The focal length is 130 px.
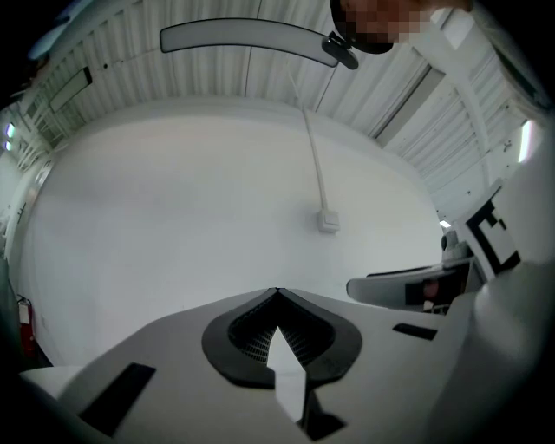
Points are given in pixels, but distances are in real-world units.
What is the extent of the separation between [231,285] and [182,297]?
0.557 ft

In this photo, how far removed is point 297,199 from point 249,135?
497 millimetres

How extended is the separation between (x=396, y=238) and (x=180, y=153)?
1.32 metres

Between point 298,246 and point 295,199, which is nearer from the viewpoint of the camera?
point 298,246

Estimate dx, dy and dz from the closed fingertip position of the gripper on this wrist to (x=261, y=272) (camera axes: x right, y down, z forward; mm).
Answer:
(-61, 116, 311)

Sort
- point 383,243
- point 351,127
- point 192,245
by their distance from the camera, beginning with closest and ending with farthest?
1. point 192,245
2. point 383,243
3. point 351,127

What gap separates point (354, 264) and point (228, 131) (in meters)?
0.98

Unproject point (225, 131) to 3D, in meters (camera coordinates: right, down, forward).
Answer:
(-0.316, -0.551, 0.666)

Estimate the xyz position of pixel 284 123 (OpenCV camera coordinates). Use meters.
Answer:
(0.055, -0.727, 0.826)

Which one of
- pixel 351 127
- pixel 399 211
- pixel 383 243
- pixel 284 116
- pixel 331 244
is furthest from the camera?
pixel 351 127

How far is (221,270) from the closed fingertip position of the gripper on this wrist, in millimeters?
360

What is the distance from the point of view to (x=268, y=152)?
655mm

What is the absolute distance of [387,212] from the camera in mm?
698

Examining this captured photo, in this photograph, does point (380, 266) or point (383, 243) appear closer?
point (380, 266)

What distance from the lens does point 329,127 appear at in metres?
0.97

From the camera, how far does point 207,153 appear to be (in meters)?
0.57

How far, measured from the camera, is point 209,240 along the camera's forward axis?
0.42 meters

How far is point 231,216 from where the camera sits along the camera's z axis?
1.559ft

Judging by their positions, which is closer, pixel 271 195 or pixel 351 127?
pixel 271 195

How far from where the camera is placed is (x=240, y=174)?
0.56m

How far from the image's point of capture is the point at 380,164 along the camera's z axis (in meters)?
0.95

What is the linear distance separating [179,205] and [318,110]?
1.48 metres

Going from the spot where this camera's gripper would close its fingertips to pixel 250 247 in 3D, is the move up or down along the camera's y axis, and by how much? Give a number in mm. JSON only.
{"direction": "down", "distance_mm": 35}

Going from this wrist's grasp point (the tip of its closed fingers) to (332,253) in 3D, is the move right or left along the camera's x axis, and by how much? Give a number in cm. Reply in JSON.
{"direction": "right", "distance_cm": 21.7}

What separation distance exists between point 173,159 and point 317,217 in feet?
2.49

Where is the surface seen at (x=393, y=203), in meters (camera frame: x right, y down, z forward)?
(0.840, -0.139, 0.763)

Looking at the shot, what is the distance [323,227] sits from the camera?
503 millimetres
